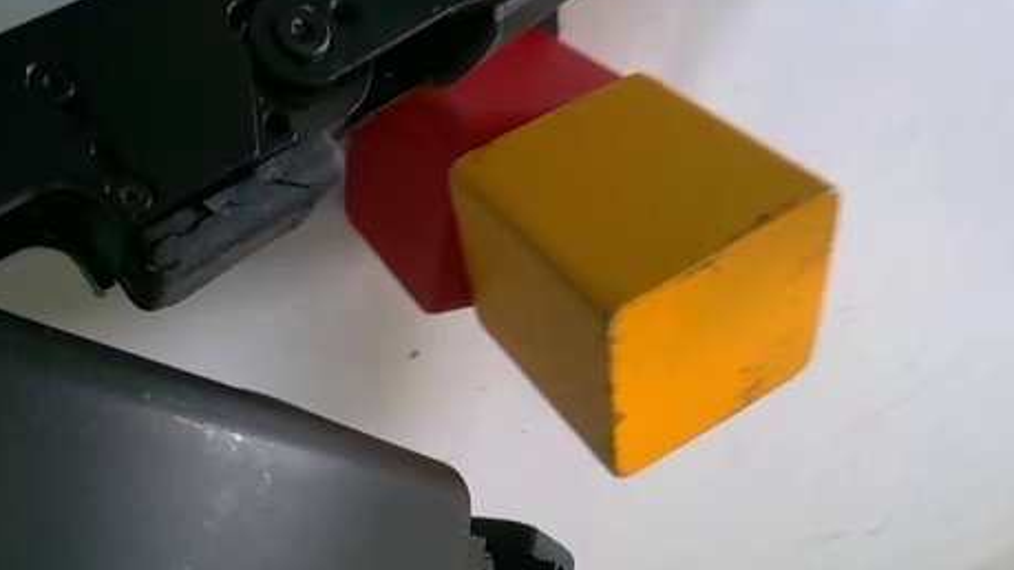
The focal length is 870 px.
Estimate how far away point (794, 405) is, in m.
0.40
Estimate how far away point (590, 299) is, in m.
0.13
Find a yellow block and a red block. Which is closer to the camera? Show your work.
Yellow block: pixel (646, 266), depth ≈ 13.2 cm
Red block: pixel (416, 182), depth ≈ 17.7 cm
Depths: 13.2 < 17.7
Closer to the camera: yellow block
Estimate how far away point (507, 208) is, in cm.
14.7
